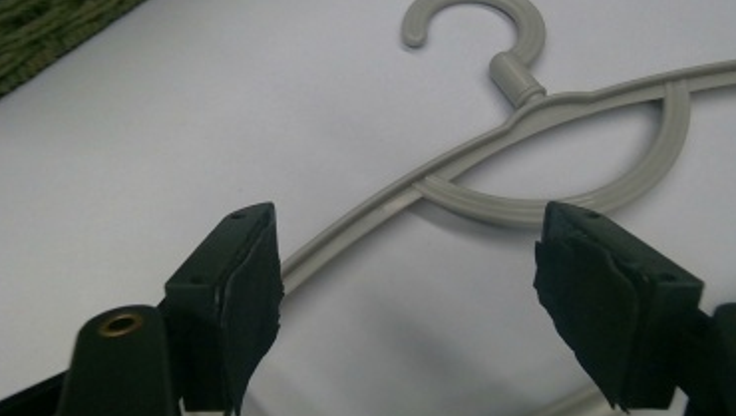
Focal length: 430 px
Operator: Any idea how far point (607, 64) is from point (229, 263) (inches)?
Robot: 7.7 inches.
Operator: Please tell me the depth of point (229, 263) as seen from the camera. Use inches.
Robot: 2.9 inches.
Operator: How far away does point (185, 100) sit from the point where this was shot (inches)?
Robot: 7.6 inches.
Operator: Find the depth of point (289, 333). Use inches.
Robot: 5.9 inches.
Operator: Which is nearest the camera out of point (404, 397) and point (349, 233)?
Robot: Point (404, 397).
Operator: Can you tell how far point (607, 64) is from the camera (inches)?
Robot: 7.7 inches.
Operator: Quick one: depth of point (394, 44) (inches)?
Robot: 8.1 inches.
